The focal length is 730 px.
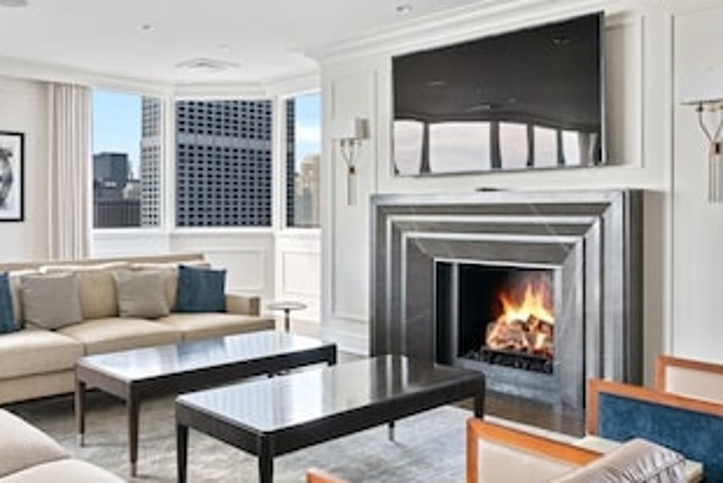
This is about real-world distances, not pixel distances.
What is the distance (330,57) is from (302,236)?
2.03m

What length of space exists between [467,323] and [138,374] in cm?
263

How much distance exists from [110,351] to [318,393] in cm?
180

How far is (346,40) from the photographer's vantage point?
18.9 ft

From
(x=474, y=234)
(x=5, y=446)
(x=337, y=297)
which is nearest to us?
(x=5, y=446)

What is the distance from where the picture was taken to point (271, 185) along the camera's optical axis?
7687mm

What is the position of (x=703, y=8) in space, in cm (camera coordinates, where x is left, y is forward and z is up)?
(-183, 405, 126)

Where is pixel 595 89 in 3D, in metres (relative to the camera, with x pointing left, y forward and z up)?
(-1.37, 4.39, 0.90)

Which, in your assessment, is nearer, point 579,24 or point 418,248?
point 579,24

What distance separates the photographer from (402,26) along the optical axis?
17.5 feet

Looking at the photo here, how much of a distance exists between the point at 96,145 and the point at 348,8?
3533mm

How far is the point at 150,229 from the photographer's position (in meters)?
7.53

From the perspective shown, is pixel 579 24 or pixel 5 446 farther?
pixel 579 24

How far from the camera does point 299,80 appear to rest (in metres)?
7.20

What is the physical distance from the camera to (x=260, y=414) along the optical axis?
287 centimetres

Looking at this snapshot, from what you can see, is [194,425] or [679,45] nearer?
[194,425]

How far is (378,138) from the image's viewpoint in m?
5.71

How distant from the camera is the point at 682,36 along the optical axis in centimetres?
414

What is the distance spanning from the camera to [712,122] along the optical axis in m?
4.05

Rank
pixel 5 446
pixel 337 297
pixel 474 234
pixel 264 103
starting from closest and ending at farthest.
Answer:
pixel 5 446 < pixel 474 234 < pixel 337 297 < pixel 264 103

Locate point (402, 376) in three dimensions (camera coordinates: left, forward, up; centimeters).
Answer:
(-19, 359, -65)

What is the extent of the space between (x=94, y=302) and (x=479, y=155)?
286 centimetres

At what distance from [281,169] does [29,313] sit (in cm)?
355
